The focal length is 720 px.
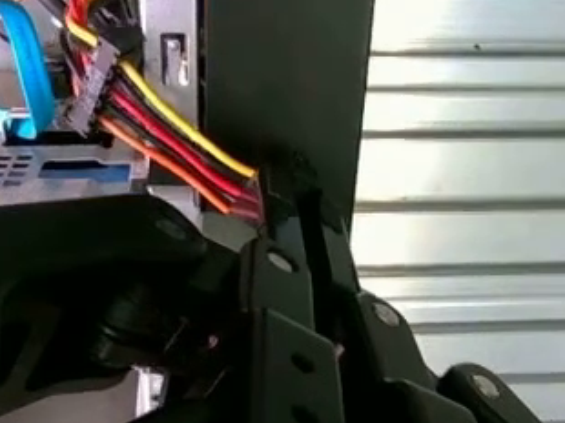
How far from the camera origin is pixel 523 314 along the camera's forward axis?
421mm

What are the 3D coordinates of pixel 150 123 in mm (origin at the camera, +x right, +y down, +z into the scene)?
(-29, -19, 158)

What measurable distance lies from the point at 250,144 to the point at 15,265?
0.084 meters

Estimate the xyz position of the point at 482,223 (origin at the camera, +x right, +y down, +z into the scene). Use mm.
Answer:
(104, 7, 389)

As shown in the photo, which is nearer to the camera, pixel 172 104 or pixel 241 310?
pixel 241 310

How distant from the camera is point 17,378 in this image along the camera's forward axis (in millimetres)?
98

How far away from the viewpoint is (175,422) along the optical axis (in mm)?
84

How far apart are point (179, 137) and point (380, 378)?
0.250 feet

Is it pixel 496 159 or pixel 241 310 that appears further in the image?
pixel 496 159

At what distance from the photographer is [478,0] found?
0.335 m

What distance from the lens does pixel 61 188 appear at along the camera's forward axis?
21.0 centimetres

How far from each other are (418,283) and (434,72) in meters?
0.118

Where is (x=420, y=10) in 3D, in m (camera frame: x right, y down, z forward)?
(0.060, -0.089, 0.334)

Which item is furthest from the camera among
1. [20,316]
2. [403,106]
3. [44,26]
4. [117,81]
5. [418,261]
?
[418,261]

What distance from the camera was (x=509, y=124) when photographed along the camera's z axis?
0.366 metres

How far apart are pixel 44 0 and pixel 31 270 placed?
0.172 m

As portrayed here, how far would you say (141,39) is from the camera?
0.156 metres

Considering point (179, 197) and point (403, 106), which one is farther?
point (403, 106)

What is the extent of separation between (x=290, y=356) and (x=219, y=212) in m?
0.079

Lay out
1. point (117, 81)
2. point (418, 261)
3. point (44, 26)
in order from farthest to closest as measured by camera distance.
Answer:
point (418, 261)
point (44, 26)
point (117, 81)

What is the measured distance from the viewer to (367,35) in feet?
0.517

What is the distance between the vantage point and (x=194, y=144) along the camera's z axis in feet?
0.528

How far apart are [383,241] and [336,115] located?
0.752ft
